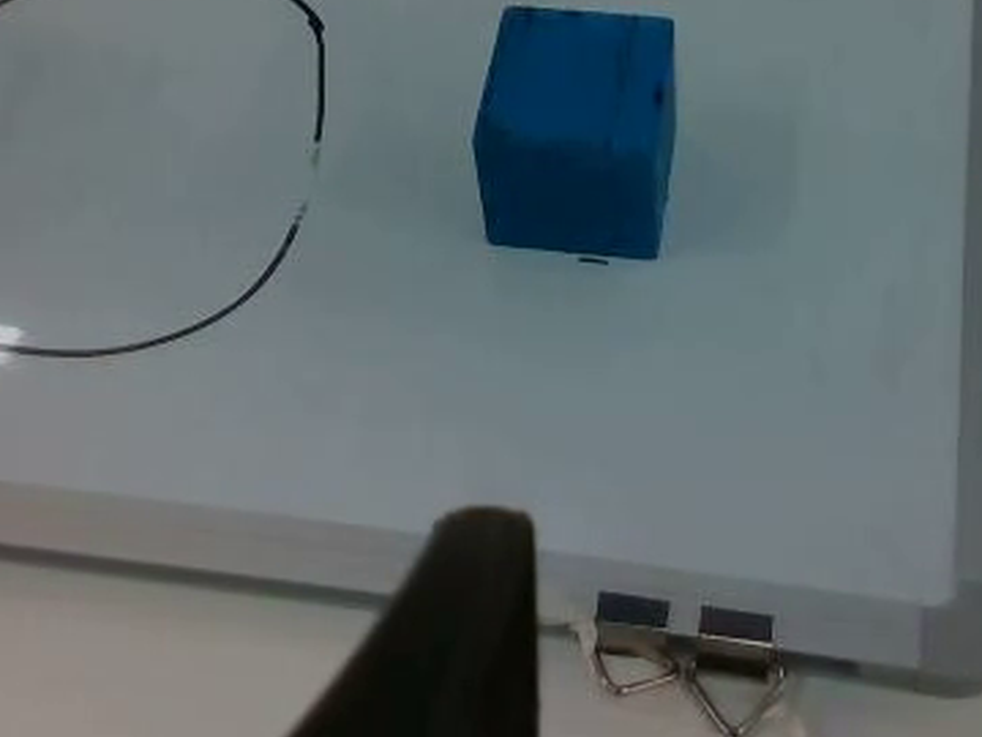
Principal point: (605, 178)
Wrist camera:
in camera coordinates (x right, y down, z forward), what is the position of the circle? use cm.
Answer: (-15.7, 0.2, 49.8)
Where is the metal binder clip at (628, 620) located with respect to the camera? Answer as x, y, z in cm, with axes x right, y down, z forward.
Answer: (0.6, 10.5, 39.6)
